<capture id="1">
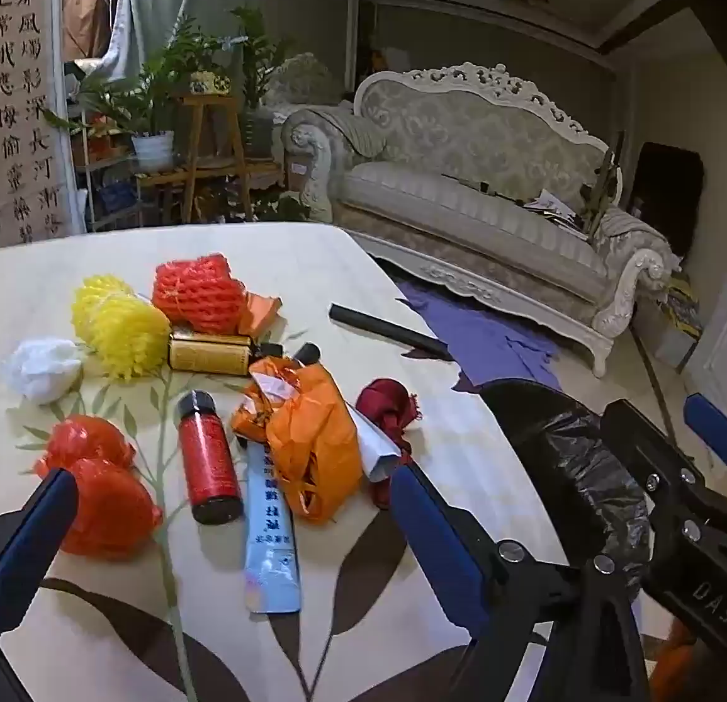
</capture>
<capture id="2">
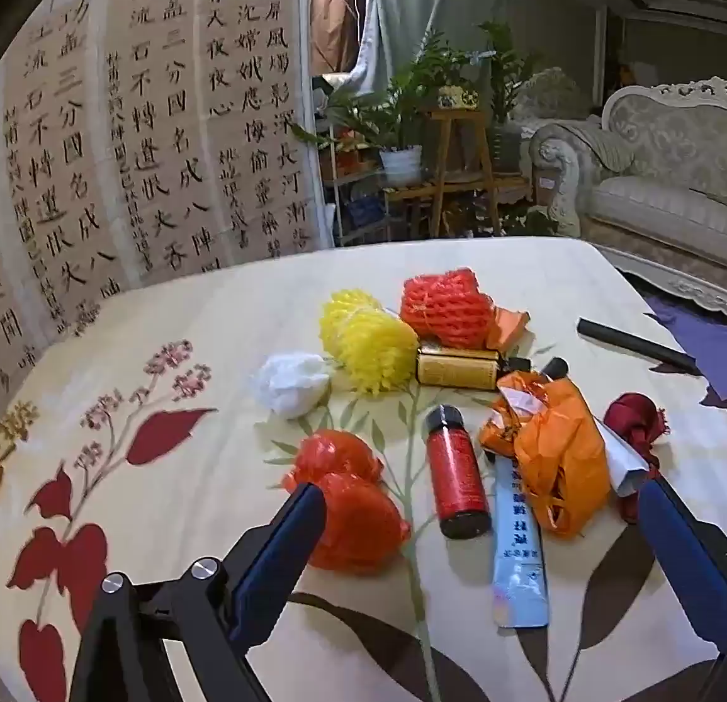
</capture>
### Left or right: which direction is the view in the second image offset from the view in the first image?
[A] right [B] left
[B] left

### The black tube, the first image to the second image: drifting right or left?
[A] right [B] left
[A] right

